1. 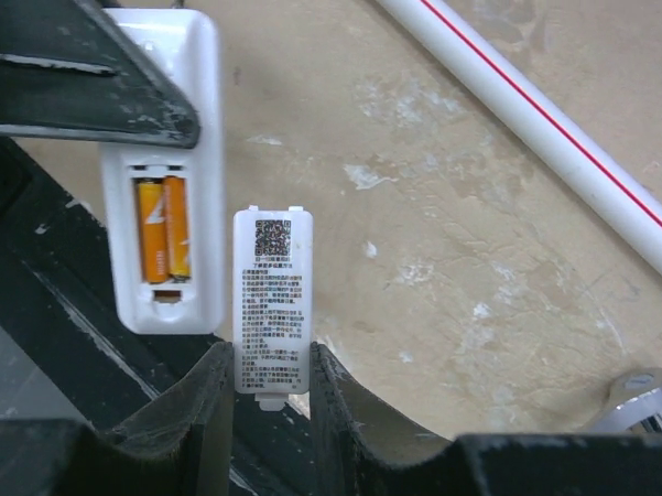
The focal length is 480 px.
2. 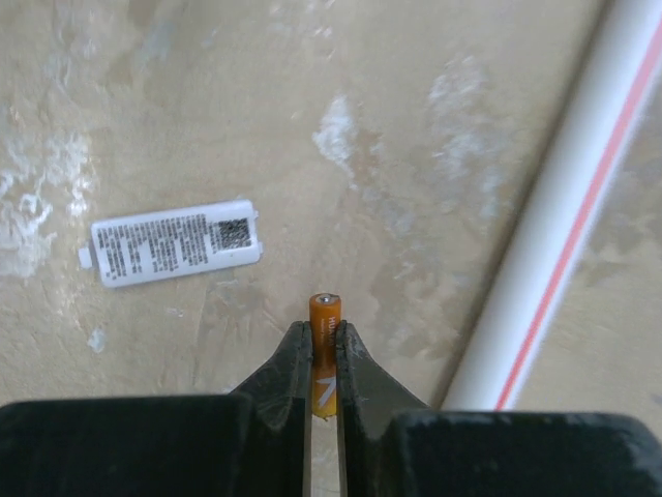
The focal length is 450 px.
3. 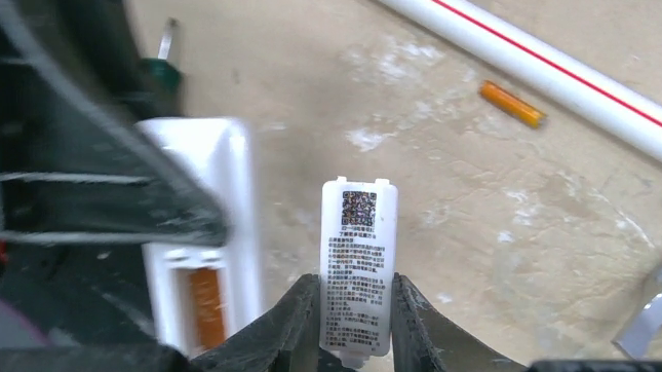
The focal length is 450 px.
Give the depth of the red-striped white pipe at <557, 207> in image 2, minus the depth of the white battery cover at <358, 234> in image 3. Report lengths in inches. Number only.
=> 1.1
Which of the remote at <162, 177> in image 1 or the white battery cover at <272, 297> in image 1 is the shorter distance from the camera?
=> white battery cover
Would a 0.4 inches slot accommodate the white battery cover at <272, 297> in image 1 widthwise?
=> no
